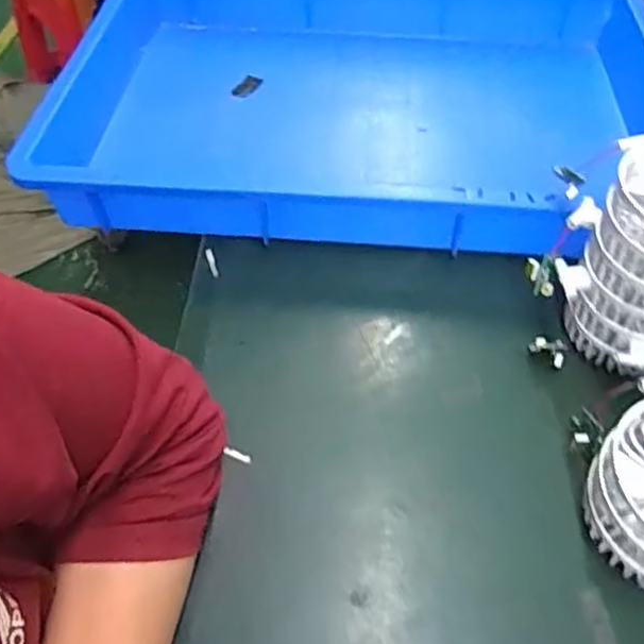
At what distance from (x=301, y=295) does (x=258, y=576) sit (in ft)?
0.69

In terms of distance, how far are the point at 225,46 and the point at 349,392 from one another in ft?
1.48

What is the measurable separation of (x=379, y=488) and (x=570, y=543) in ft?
0.39

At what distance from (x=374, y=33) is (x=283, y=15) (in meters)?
0.11

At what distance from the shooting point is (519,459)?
1.407 ft

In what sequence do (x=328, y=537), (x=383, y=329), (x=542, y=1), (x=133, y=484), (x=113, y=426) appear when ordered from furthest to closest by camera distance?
(x=542, y=1) > (x=383, y=329) > (x=328, y=537) > (x=133, y=484) > (x=113, y=426)

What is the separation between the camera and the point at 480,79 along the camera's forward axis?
65.2 cm

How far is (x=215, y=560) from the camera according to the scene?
1.345 ft

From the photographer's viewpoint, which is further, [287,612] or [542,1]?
[542,1]

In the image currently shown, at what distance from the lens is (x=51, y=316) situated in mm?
282

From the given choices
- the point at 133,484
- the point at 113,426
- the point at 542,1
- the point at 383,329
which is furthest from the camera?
the point at 542,1

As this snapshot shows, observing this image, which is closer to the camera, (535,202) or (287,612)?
(287,612)

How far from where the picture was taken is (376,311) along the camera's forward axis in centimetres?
50.5

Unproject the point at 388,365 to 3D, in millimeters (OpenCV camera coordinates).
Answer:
(50, 30, 477)

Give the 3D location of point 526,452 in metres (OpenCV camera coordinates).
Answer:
(0.137, 0.085, 0.431)

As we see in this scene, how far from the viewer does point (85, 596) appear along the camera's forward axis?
0.33 m

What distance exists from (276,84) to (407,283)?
0.964ft

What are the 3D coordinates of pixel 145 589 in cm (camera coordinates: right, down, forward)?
(-9.1, 13.7, 34.6)

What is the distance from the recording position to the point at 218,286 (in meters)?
0.52

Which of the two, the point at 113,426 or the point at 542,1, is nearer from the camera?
the point at 113,426

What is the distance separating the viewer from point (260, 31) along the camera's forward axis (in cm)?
70.6

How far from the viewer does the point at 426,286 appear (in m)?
0.52

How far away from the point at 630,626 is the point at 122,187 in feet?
1.46
